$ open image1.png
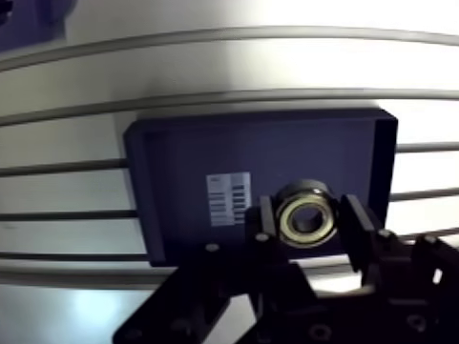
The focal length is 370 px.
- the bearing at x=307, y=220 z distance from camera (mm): 181
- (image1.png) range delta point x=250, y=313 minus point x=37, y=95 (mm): 93
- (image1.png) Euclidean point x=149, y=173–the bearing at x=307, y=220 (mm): 142
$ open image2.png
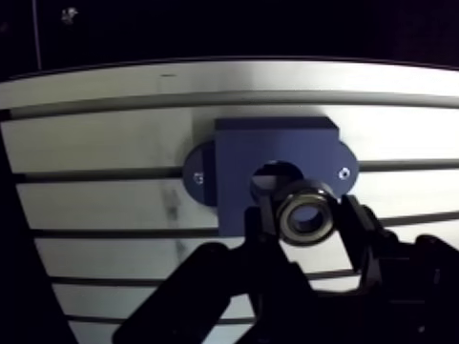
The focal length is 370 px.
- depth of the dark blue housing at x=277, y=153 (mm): 218
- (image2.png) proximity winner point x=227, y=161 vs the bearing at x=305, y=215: bearing at x=305, y=215
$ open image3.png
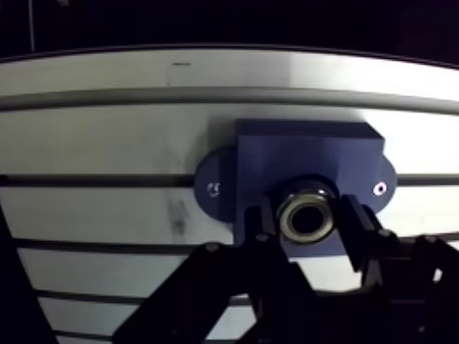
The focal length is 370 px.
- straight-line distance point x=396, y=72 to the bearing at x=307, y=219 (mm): 95
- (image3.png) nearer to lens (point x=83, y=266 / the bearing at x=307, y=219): bearing at x=307, y=219
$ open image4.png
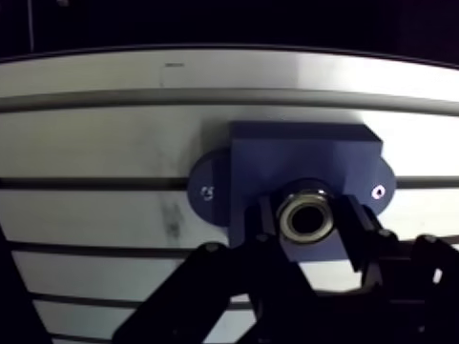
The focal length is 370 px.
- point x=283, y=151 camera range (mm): 170
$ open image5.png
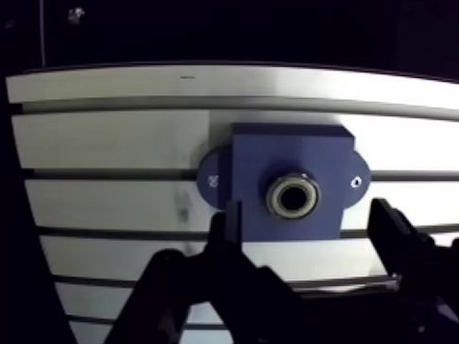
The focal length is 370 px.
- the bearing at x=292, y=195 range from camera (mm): 224
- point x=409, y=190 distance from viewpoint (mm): 257
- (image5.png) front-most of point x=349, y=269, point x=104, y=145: point x=104, y=145
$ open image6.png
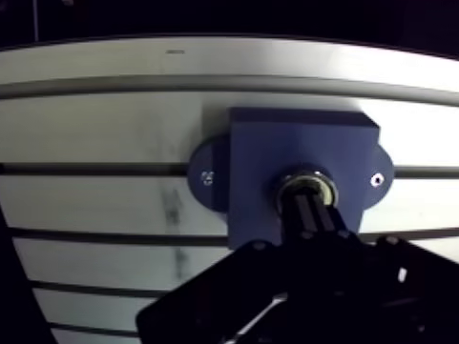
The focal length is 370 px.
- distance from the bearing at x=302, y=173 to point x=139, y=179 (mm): 93
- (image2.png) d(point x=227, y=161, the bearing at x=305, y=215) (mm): 61
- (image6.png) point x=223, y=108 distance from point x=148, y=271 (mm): 124
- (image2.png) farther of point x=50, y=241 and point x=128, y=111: point x=50, y=241
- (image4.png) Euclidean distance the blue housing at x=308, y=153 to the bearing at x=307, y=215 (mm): 31
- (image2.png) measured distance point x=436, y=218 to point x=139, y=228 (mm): 245
